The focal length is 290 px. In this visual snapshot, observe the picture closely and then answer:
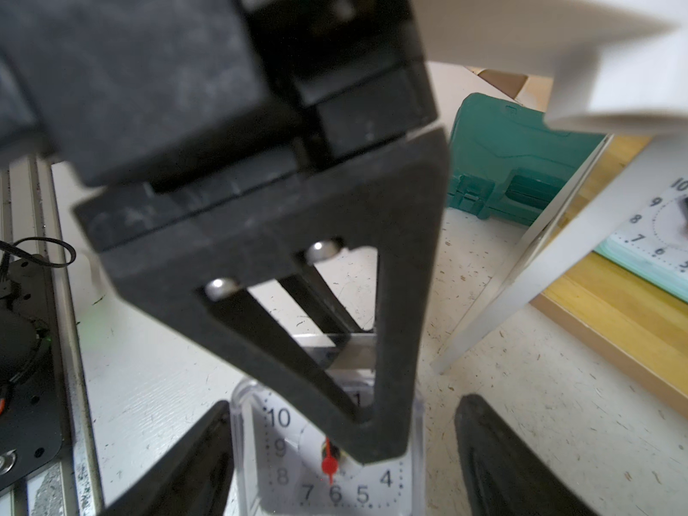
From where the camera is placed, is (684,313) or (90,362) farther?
(90,362)

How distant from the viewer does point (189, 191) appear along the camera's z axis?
46 mm

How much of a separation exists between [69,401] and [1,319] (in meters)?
0.082

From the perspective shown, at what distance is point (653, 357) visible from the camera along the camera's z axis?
12.8 centimetres

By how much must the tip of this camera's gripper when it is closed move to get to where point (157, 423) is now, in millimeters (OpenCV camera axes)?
(-157, 80, 148)

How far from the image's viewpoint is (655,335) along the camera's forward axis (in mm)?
133

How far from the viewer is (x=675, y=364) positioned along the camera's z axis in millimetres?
127

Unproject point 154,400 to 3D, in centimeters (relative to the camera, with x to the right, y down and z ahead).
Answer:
(-16.4, 11.5, 25.3)

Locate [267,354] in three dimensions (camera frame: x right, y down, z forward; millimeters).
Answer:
(-17, 20, 65)

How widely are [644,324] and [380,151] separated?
16.8cm

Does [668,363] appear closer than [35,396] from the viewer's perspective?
Yes

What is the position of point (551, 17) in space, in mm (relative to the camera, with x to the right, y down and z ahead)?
(36, -39, 50)

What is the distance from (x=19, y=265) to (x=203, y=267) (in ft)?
1.316

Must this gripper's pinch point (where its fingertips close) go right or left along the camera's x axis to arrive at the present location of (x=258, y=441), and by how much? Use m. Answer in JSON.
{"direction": "left", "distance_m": 0.027}

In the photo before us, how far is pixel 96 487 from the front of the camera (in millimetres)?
222

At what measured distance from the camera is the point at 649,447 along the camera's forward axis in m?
0.253

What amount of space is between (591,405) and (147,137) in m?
0.371

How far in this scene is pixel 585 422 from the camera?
0.857ft

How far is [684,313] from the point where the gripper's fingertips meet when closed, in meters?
0.171

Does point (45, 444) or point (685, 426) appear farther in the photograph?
point (685, 426)

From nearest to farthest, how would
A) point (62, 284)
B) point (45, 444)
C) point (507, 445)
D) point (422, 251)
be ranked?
point (422, 251), point (507, 445), point (45, 444), point (62, 284)

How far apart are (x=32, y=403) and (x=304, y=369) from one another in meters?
0.314

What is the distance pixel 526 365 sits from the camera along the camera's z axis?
0.933ft

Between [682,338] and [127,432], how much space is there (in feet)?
1.195

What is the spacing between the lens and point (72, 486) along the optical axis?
221 millimetres

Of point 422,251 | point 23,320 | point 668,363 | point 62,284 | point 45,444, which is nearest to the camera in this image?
point 422,251

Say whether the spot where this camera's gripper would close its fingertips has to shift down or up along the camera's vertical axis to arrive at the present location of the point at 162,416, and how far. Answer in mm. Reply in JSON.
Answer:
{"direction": "down", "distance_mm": 76}
